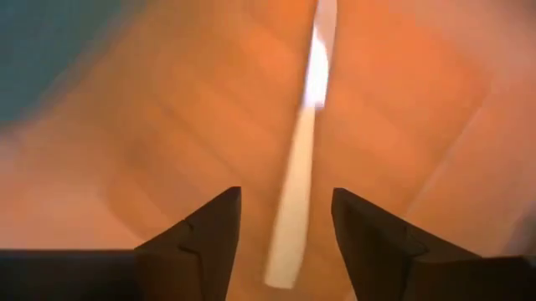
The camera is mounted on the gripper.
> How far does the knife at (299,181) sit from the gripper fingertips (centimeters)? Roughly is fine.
7 cm
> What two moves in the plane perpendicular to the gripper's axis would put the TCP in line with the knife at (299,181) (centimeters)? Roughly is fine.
right by 1 cm, down by 2 cm
